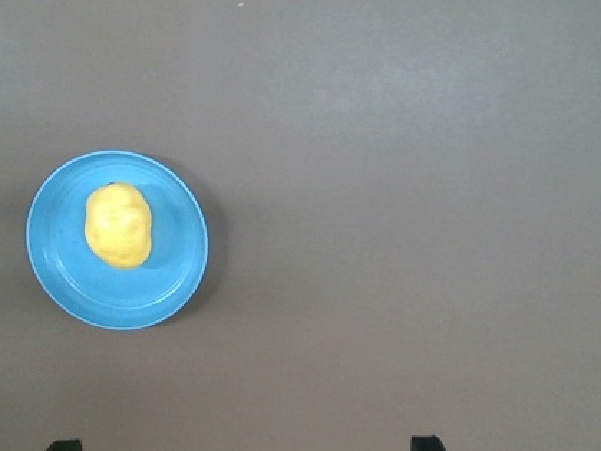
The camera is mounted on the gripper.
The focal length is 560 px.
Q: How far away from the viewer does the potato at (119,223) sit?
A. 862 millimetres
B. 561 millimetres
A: B
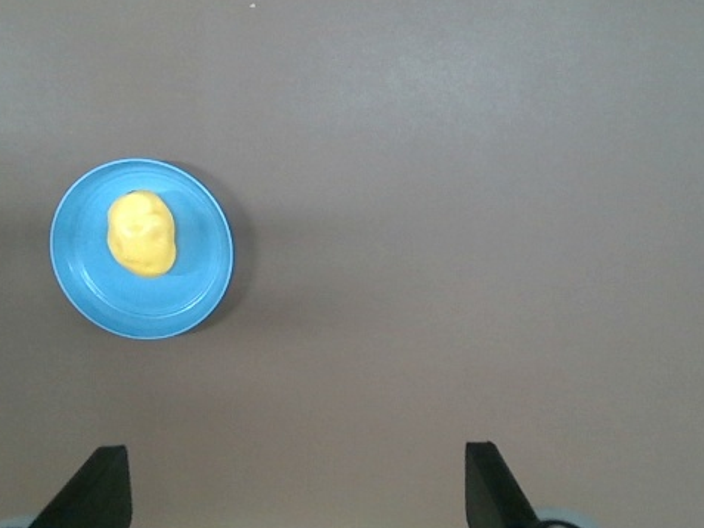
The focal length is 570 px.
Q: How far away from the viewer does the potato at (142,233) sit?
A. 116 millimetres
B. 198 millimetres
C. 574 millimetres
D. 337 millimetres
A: C
